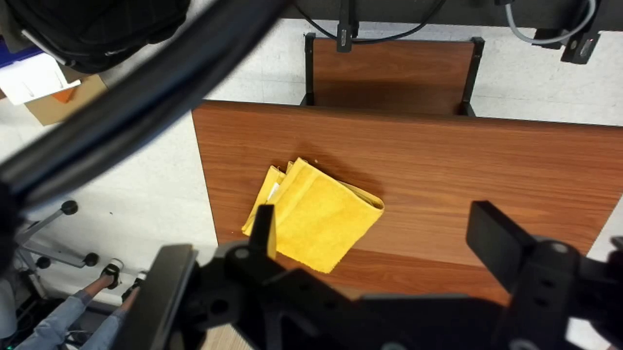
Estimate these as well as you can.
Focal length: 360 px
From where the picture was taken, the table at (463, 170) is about 0.491 metres away.
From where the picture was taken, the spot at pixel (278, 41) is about 1.130 metres away.
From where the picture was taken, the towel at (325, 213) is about 0.556 metres away.
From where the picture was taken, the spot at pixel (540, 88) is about 1.063 metres away.
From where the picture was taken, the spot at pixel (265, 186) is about 0.571 metres away.
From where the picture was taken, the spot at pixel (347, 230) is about 0.563 metres away.
